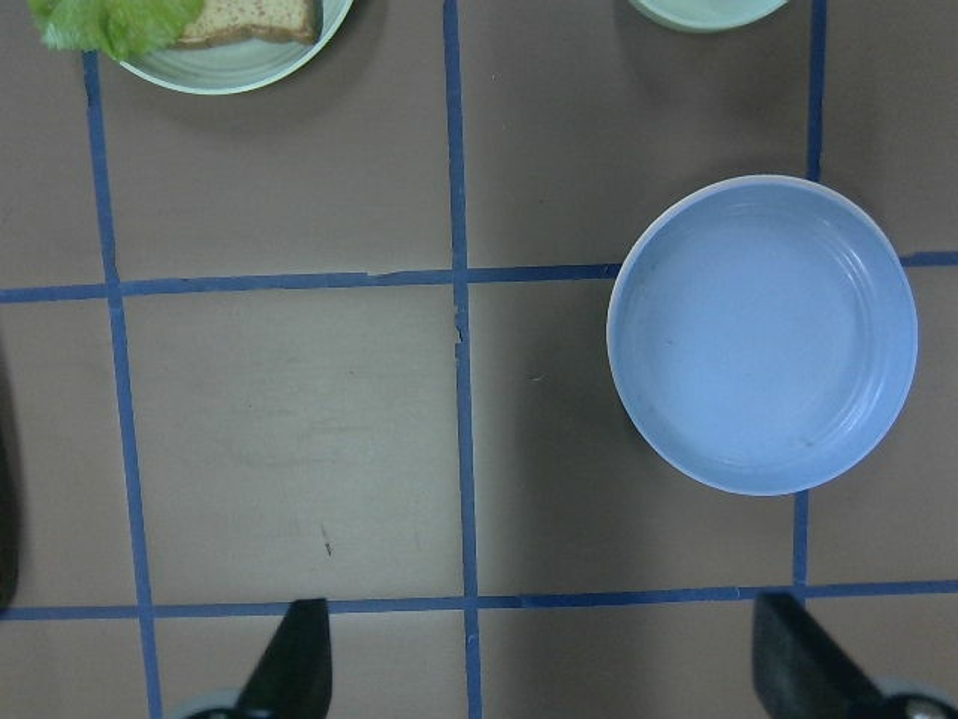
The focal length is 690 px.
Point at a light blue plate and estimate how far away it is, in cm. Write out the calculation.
Pixel: (764, 328)
Opposite edges: (699, 192), (826, 480)
Span in pixels = sqrt((826 - 699)^2 + (480 - 192)^2) = 315 px
Actual span ≈ 20.9 cm
Depth = focal length * actual span / span in pixels = 690 * 20.9 / 315 = 45.8 cm
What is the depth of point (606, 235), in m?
0.47
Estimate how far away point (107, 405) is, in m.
0.49
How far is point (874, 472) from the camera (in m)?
0.49
